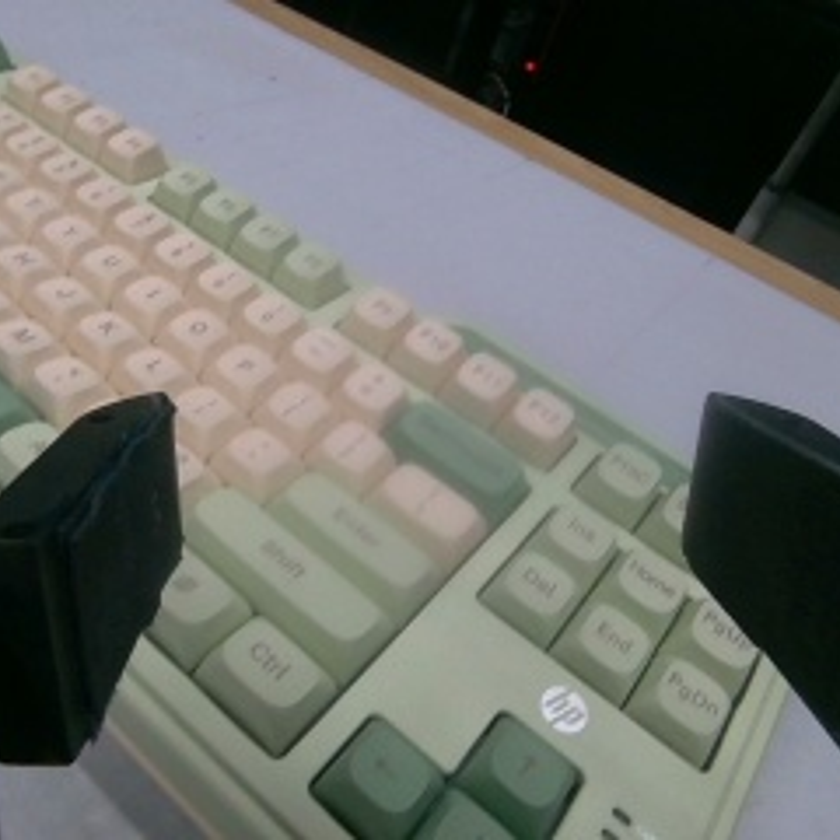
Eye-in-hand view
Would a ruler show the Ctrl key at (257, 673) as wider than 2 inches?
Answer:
no
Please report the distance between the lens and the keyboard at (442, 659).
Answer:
6.3 inches
